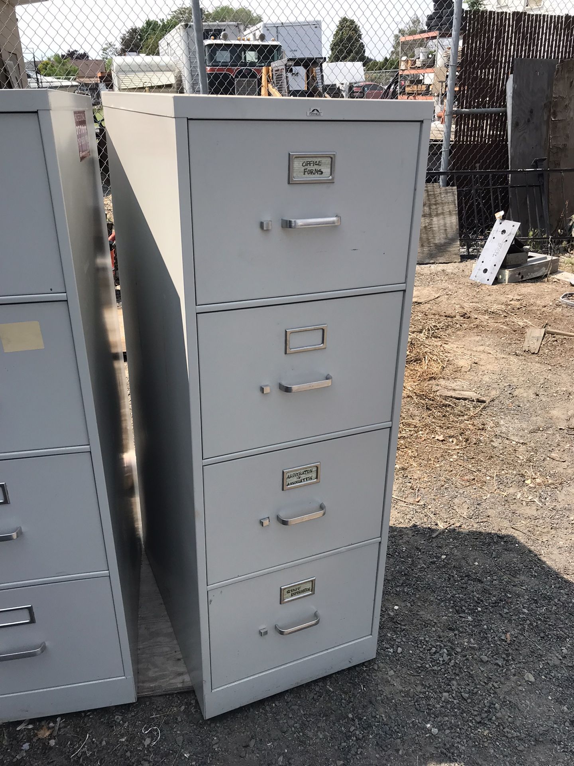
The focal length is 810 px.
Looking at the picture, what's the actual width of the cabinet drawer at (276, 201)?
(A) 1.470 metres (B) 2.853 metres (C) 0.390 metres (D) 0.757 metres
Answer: C
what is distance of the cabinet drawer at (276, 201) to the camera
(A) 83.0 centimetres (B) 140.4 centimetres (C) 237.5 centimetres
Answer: B
